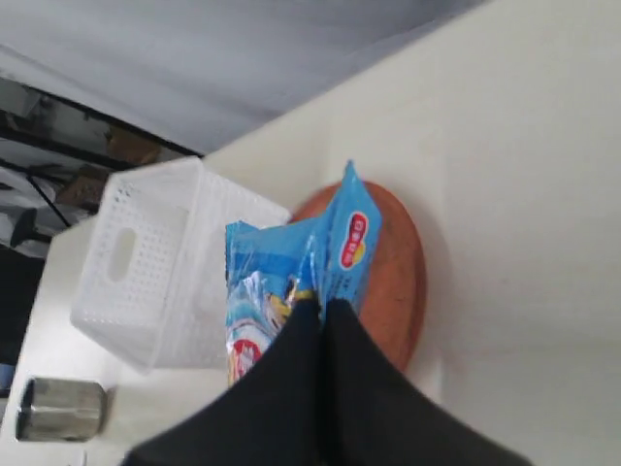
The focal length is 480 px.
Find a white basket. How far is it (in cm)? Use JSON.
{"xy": [149, 301], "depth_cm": 50.2}
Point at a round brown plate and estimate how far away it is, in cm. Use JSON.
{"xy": [393, 308], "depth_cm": 26.9}
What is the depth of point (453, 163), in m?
0.275
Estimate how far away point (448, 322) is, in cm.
25.2
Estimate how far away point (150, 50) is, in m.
0.910
